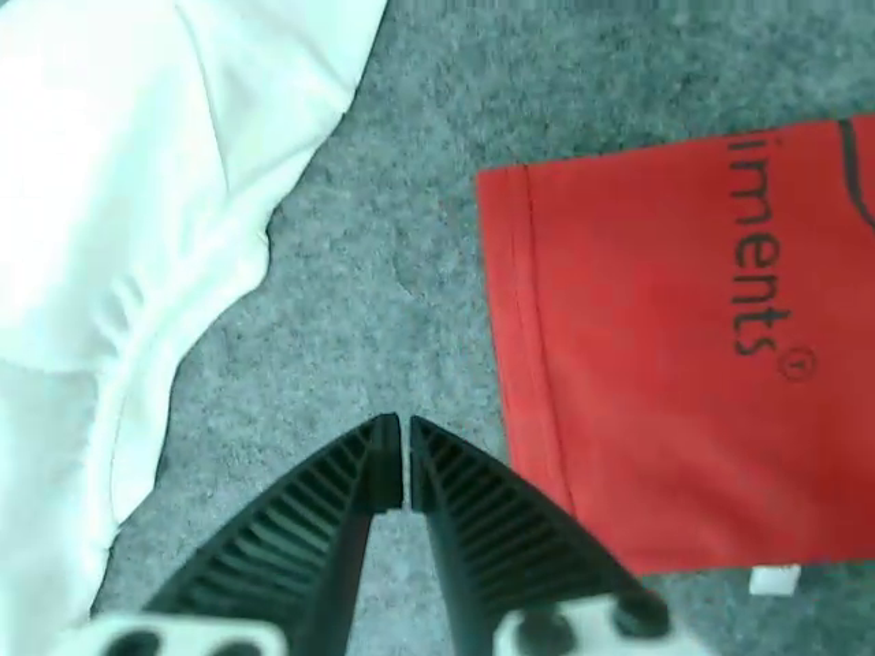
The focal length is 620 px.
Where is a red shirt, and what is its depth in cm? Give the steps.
Pixel: (656, 343)
Edges: (675, 143), (707, 567)
Size in pixels = √((707 - 675)² + (567 - 143)²) = 425 px
True size ≈ 15.1 cm
Distance = focal length × true size / size in pixels = 620 × 15.1 / 425 = 22.0 cm
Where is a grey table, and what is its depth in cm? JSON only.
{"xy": [398, 246], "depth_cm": 21.9}
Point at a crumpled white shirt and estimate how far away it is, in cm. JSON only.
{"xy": [125, 205], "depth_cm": 18.8}
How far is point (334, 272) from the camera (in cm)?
22.3
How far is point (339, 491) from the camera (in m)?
0.107
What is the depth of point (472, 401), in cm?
22.6
